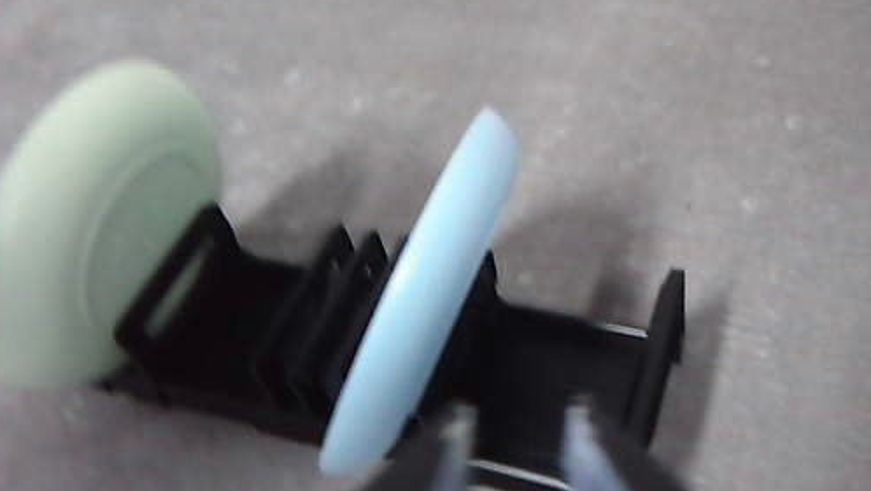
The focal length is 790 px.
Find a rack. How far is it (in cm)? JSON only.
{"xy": [598, 358], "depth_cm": 47.3}
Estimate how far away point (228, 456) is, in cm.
47.8
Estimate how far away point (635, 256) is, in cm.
52.4
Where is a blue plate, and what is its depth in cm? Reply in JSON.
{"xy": [421, 307], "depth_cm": 31.3}
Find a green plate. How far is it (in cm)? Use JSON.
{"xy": [88, 242], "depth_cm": 40.6}
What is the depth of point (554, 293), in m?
0.517
